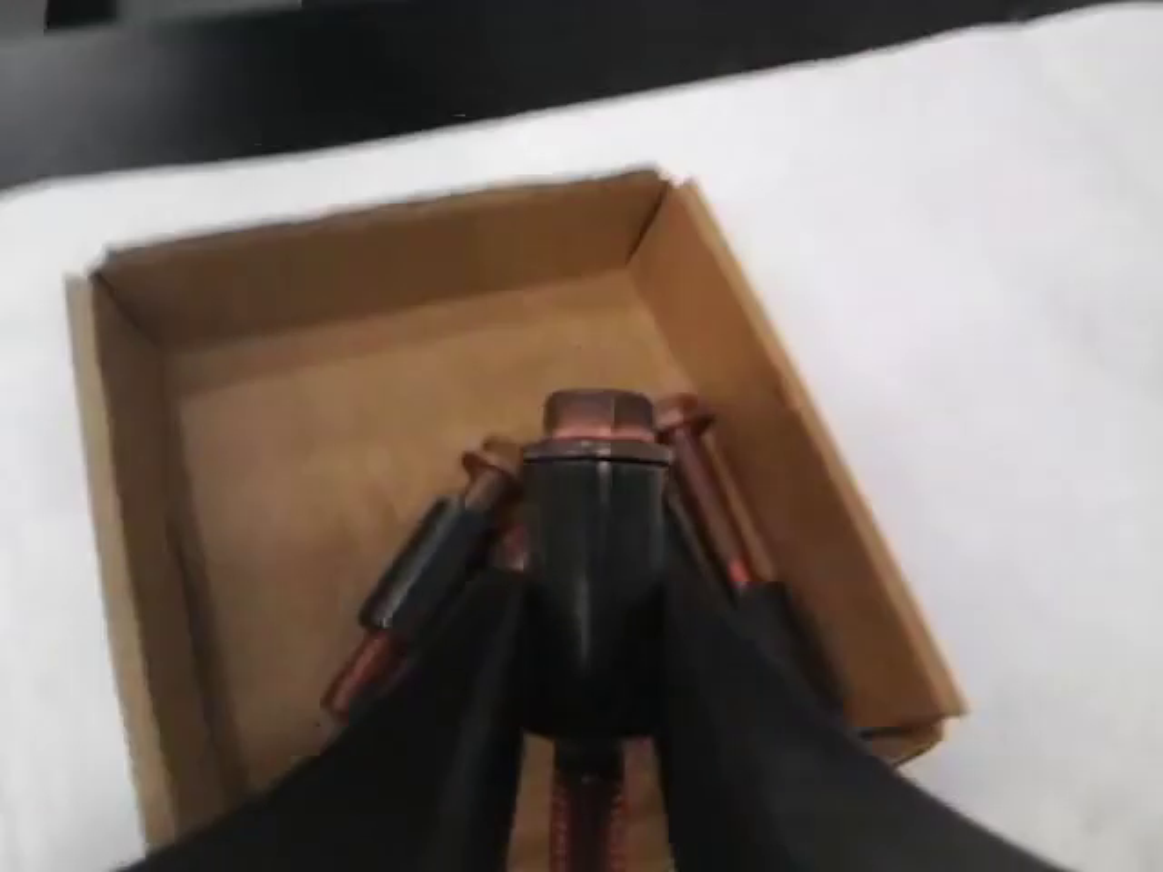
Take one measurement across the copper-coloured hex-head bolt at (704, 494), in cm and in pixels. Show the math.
Physical size ~ 5.1 cm
Opposite edges: (677, 395), (729, 582)
Size in the image = sqrt((729 - 677)**2 + (582 - 395)**2) = 194 px
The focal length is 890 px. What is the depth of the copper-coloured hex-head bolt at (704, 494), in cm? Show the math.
Depth = focal length * physical size / size in the image = 890 * 5.1 / 194 = 23.4 cm
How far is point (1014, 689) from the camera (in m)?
0.235
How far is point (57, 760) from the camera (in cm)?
18.7
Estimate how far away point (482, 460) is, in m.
0.221
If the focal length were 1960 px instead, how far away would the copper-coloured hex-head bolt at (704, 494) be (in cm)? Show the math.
Depth = focal length * physical size / size in the image = 1960 * 5.1 / 194 = 51.5 cm
